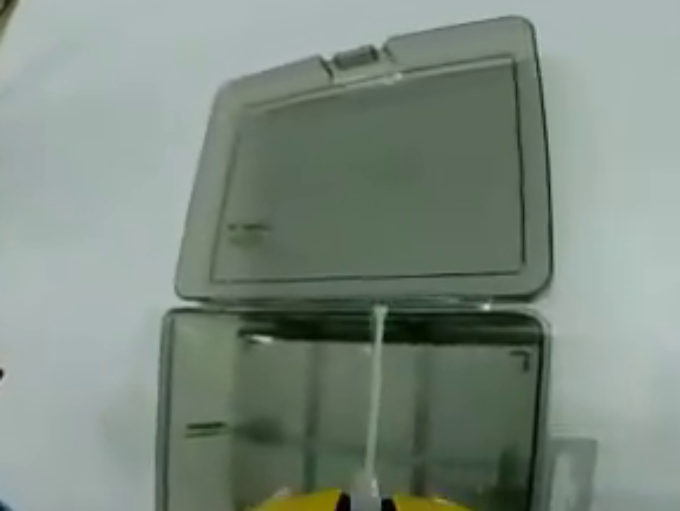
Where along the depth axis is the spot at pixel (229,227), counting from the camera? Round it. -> Roughly 9 in from the viewpoint.
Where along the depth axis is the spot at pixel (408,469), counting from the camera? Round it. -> Roughly 8 in from the viewpoint.
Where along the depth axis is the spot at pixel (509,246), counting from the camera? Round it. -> Roughly 7 in from the viewpoint.
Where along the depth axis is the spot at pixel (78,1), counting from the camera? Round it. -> Roughly 19 in from the viewpoint.
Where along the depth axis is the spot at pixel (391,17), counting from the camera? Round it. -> Roughly 10 in from the viewpoint.
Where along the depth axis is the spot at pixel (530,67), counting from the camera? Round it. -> Roughly 7 in from the viewpoint.
